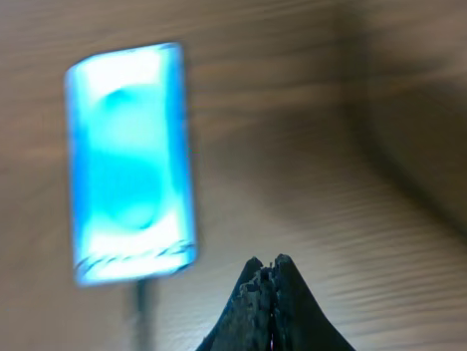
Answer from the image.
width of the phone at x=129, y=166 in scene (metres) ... 0.087
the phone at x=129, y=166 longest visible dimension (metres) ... 0.165
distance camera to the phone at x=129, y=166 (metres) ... 0.221
